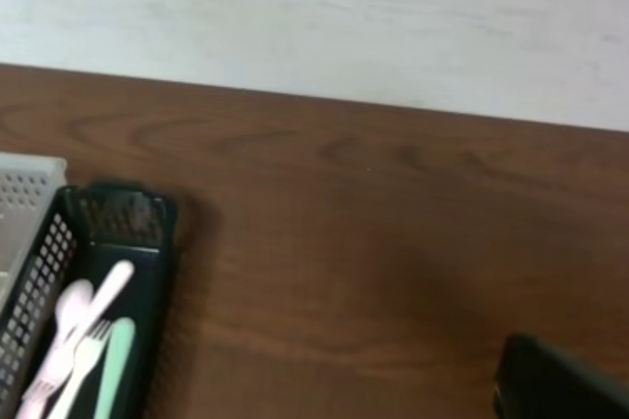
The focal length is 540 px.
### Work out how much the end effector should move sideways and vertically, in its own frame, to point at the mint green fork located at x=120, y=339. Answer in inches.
left by 4.5; down by 11.3

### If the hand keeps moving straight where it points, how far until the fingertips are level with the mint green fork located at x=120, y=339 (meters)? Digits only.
0.324

